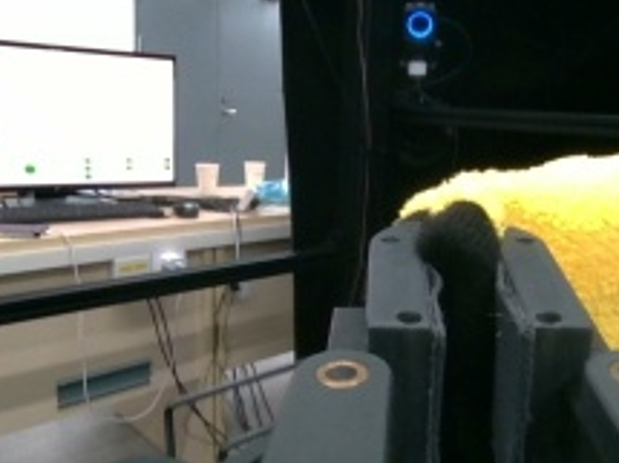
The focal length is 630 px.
In terms of distance from the camera, does the spot at (4,70) exceed the spot at (214,122)? Return a boolean. -> False
How far back from the lens is the spot at (297,127) (meters)? A rough figure will do. Tell me briefly. -> That's 1.4 m.
Is the spot at (96,286) nearer to the point the photo was taken from than the spot at (424,44)? Return a boolean. -> True
distance camera the spot at (10,7)
I need it in meters. A rough figure will do. Tell me briefly. -> Looks like 3.9 m.
depth from camera for the spot at (577,107)
I need it in meters. A rough figure will do. Tell me briefly. -> 1.1 m, roughly.
What's the distance between the spot at (424,44) and the spot at (577,107) (meters)? A rough figure will do. Tell me briefly. -> The distance is about 0.4 m.
